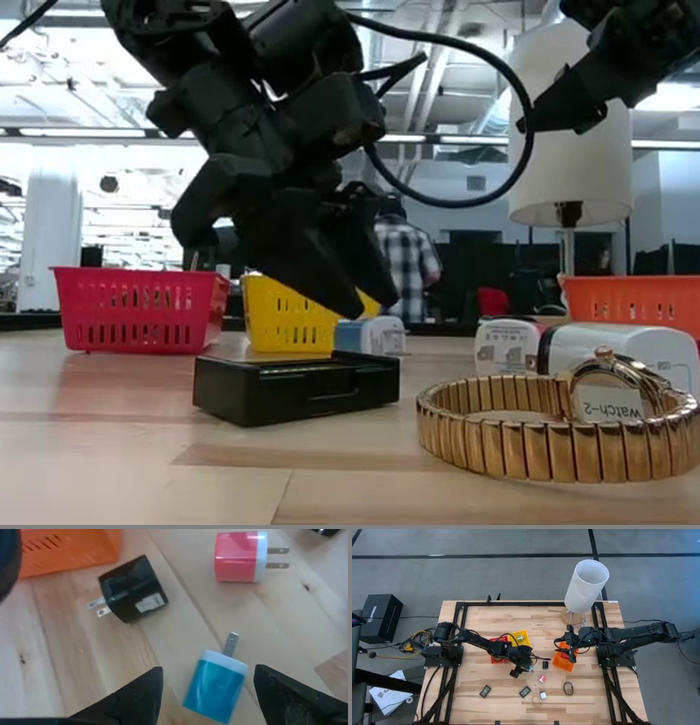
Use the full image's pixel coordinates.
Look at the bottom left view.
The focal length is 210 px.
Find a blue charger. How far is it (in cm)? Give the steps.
Pixel: (215, 684)
Opposite edges: (196, 666), (243, 683)
Apparent size = √((243 - 196)² + (683 - 666)²) = 50 px
Actual size ≈ 2.7 cm
Distance = focal length · actual size / apparent size = 210 · 2.7 / 50 = 11.3 cm
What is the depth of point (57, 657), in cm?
16.7
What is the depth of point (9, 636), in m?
0.182
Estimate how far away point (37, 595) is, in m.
0.192
